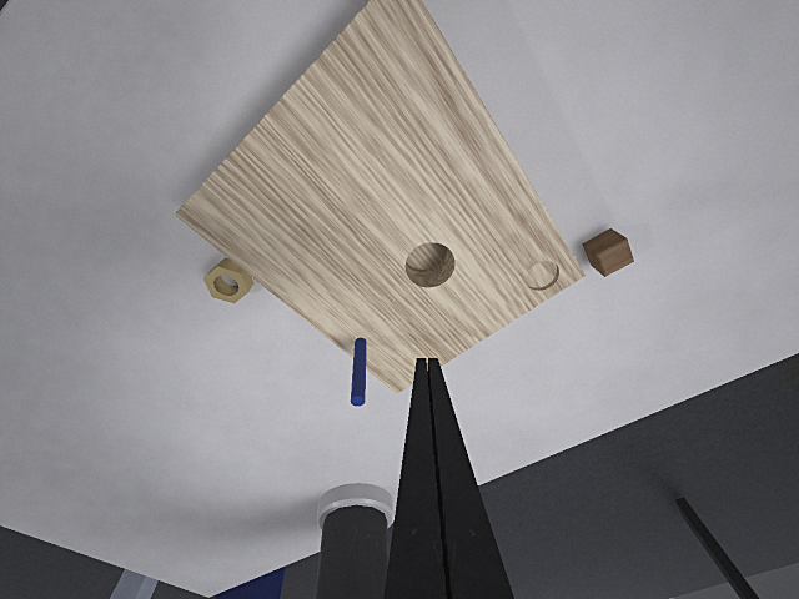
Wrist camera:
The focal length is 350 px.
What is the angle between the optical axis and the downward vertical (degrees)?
32

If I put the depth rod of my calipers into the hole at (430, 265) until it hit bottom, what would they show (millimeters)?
25

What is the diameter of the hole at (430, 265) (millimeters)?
31

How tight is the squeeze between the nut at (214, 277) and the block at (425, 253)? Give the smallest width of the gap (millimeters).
18

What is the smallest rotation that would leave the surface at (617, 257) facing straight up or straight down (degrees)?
0

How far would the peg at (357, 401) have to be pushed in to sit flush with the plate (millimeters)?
52

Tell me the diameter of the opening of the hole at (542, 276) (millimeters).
21

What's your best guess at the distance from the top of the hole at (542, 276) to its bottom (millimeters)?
4

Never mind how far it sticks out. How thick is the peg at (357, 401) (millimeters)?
8

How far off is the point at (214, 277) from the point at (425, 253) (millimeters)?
143

